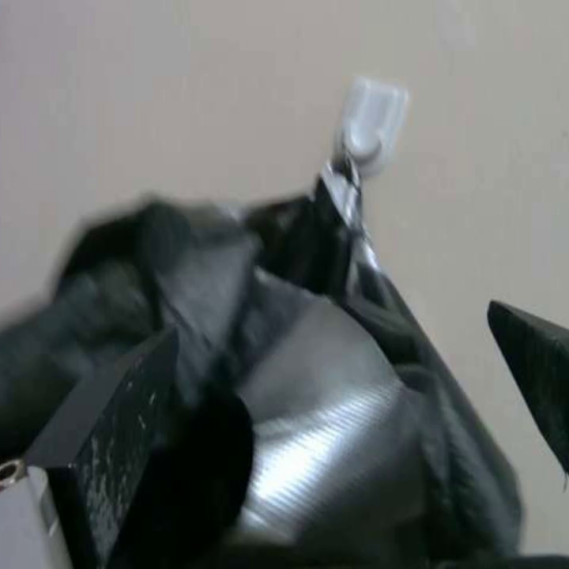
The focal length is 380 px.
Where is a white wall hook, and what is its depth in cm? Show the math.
Location: (376, 105)
Opposite edges: (342, 119), (396, 137)
Span in pixels = √((396 - 342)² + (137 - 119)²) = 57 px
True span ≈ 4.0 cm
Depth = focal length · true span / span in pixels = 380 · 4.0 / 57 = 26.7 cm
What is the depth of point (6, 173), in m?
0.44
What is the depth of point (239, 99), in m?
0.32
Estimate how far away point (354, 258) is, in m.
0.23
